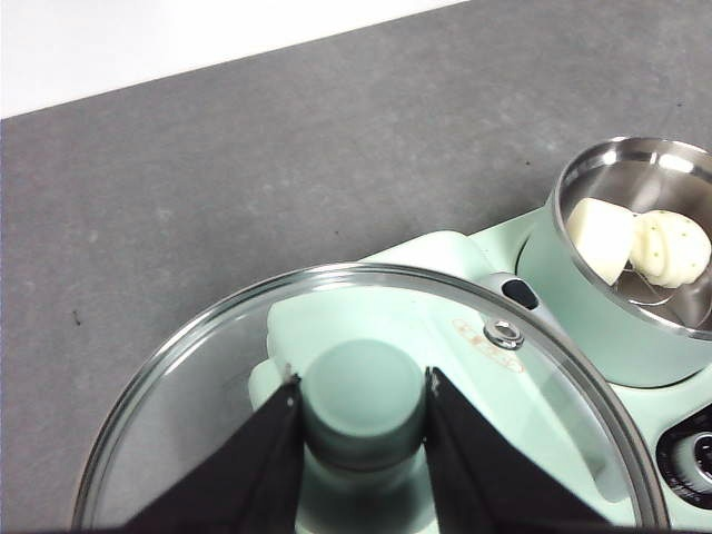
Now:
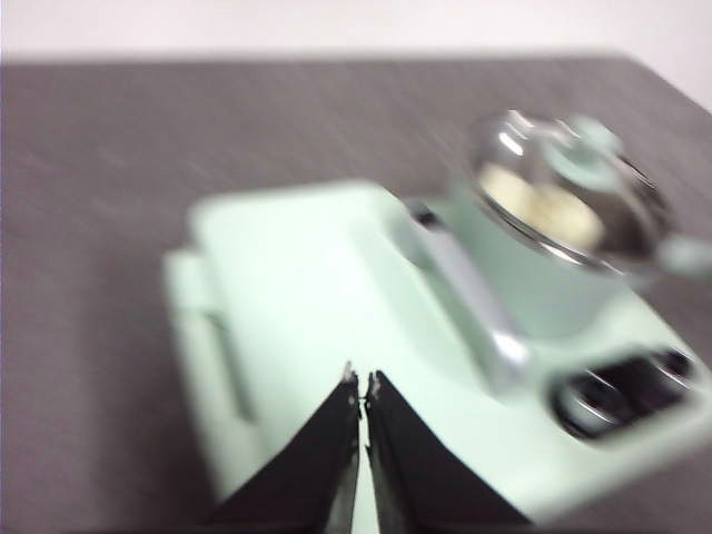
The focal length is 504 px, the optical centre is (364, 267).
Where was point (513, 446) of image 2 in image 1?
out of view
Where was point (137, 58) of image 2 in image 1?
[156, 76]
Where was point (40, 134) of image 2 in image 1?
[81, 197]
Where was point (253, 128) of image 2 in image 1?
[293, 142]
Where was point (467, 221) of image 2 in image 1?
[564, 282]
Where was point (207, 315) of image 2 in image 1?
hidden
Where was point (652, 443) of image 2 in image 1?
out of view
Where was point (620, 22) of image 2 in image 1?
out of view
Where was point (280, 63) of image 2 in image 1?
[308, 47]
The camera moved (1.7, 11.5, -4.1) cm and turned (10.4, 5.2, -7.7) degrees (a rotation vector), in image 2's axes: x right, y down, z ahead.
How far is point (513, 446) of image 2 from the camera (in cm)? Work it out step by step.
Match in image 1: out of view, so can't triangulate
Estimated depth ≈ 28.3 cm
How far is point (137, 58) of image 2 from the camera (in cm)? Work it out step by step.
Match in image 1: (156, 76)
Lens distortion: small
With the camera's turn undone = (156, 76) rotated by (-10.4, -5.2, 7.7) degrees = (135, 141)
Parallax in y = 141 - 58 = 83 px
Pixels from centre = 141 - 267 = -126 px
Depth = (focal length × move down - pixels from centre × move ahead) / parallax = (504 × 11.5 - (-126) × (-4.1)) / 83 = (5796 - 516.6) / 83 = 5279.4 / 83 = 63.6 cm
